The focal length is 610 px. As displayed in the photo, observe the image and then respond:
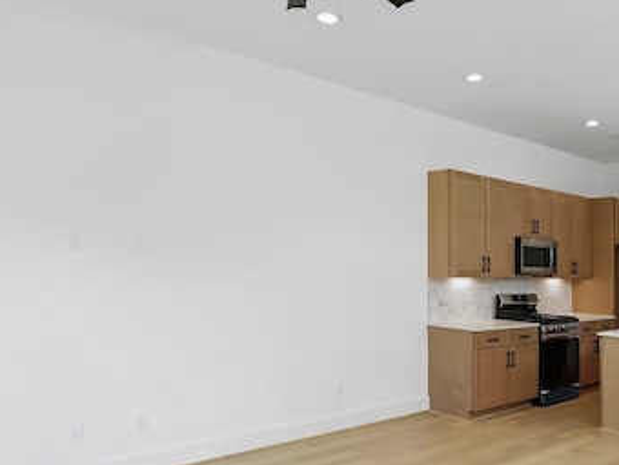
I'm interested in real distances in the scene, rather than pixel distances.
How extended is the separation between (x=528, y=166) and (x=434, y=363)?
2.68 m

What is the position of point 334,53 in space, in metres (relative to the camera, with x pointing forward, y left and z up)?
(4.44, -0.19, 1.26)

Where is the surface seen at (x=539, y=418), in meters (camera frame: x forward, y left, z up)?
(5.26, -2.08, -1.69)

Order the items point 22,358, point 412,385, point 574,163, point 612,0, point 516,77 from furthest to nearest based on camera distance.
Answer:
point 574,163, point 412,385, point 516,77, point 22,358, point 612,0

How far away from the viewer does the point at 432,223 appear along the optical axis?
226 inches

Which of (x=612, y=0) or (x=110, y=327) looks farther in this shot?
(x=110, y=327)

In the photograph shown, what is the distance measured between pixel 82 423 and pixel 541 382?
406cm

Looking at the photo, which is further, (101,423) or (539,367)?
(539,367)

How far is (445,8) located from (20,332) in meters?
3.02

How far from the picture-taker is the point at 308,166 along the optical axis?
16.5 ft

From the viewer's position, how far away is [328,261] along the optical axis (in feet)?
16.7

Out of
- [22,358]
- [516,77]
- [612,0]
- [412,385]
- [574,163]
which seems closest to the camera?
[612,0]

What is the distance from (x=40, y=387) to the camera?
12.5 feet

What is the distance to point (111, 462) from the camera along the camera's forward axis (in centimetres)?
403

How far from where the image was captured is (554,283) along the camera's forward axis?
7.06m

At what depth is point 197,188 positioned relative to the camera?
14.6 ft

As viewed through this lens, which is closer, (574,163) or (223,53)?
(223,53)

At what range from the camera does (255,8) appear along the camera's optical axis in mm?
3780

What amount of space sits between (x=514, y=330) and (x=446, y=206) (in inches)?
52.7

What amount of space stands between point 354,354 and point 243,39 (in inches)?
103

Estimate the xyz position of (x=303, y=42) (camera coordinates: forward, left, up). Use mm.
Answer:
(4286, 20, 1275)

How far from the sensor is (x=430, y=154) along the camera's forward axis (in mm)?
5846

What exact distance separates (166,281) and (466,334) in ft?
8.53
